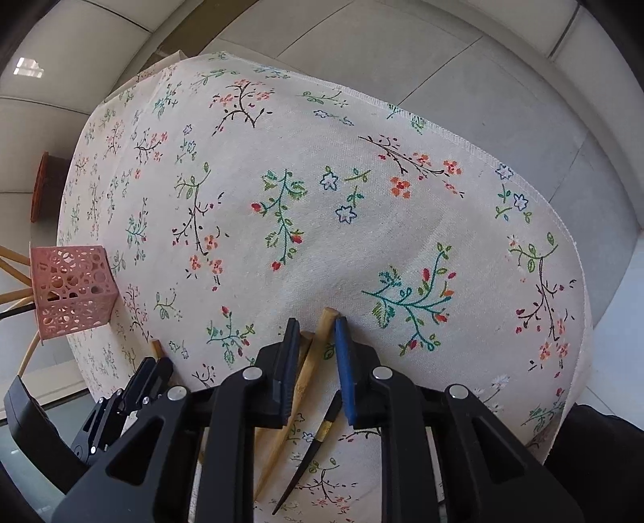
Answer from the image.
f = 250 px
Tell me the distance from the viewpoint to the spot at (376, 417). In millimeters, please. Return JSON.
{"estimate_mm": 64}
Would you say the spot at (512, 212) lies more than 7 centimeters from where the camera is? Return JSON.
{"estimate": true}
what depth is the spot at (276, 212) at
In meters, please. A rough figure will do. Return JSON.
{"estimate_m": 0.13}
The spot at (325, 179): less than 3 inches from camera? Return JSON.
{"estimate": false}
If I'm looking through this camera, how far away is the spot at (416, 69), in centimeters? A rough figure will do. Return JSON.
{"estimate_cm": 32}
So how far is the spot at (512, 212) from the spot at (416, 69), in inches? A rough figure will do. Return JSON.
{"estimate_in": 16}
